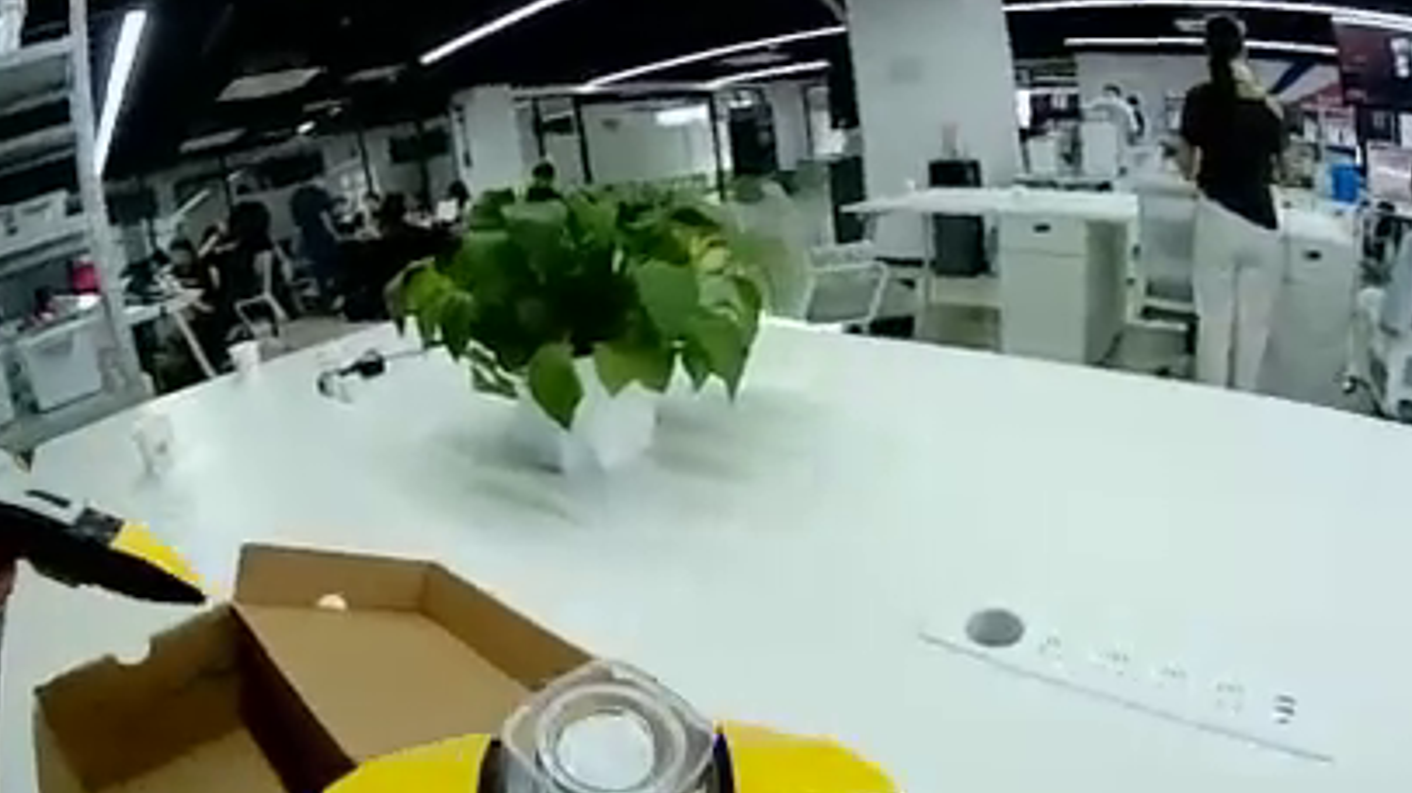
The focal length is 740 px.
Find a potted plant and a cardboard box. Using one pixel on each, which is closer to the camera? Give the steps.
Potted plant: at (575, 297), depth ≈ 64.9 cm
Cardboard box: at (189, 759), depth ≈ 38.5 cm
Depths: 38.5 < 64.9
Answer: cardboard box
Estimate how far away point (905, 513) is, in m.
0.574
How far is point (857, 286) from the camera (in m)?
2.749
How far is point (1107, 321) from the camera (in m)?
2.657
